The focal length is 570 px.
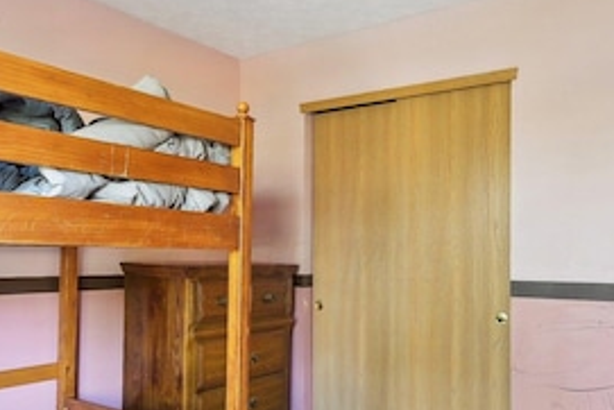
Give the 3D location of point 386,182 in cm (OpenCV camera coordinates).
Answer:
(39, -10, 283)

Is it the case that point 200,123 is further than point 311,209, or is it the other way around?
point 311,209

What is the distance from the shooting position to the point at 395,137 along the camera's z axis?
2.82 m

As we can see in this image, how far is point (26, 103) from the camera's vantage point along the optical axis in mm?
1537

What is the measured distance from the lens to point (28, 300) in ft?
7.47

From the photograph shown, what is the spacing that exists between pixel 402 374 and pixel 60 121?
1920mm

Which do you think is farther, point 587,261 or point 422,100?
point 422,100

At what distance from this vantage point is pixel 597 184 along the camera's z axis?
2212 millimetres

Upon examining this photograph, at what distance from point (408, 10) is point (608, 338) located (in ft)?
5.44

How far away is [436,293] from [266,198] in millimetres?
1116

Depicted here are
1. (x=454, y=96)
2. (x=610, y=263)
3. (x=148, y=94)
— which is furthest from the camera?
(x=454, y=96)

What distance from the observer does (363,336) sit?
2.84 m

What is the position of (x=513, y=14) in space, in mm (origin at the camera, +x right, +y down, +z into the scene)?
(865, -784, 2483)

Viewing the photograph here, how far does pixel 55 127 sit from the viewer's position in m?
1.52

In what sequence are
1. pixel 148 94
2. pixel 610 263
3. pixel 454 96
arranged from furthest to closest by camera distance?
pixel 454 96 > pixel 610 263 > pixel 148 94

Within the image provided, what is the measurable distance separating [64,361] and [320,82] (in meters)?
1.84

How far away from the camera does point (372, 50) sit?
2.90 meters

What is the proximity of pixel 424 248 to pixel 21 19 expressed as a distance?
197cm

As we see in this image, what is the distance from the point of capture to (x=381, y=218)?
2.84 meters

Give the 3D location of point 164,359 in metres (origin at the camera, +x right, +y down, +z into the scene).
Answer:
(-0.61, 0.67, 2.39)

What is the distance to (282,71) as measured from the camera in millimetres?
3222

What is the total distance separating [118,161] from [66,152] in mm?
137

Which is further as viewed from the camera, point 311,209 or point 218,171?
point 311,209
